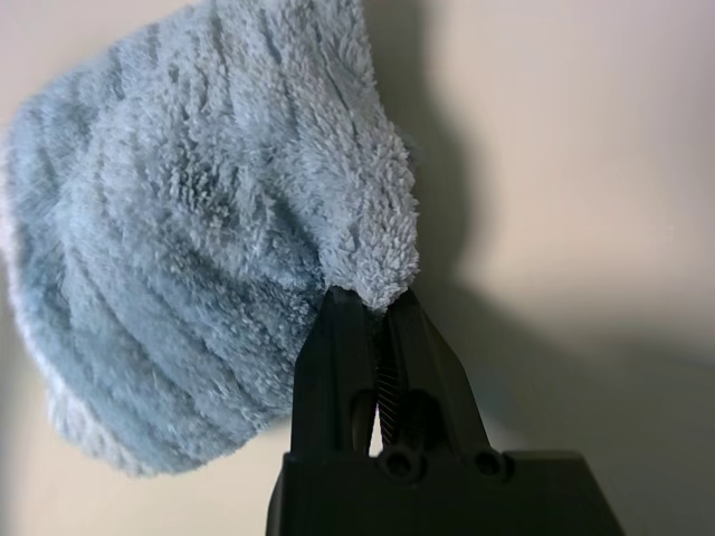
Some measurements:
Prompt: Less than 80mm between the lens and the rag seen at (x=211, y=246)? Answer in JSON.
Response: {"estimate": false}

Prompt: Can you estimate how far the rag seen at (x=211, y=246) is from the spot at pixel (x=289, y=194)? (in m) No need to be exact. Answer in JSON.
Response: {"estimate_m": 0.03}

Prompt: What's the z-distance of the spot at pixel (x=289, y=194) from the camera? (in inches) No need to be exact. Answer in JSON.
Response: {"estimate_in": 5}

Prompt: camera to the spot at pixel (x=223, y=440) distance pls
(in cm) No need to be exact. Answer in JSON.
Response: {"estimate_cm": 14}

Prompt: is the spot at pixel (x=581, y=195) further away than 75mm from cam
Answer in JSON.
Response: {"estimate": true}

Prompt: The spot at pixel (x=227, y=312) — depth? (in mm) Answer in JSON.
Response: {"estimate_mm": 132}

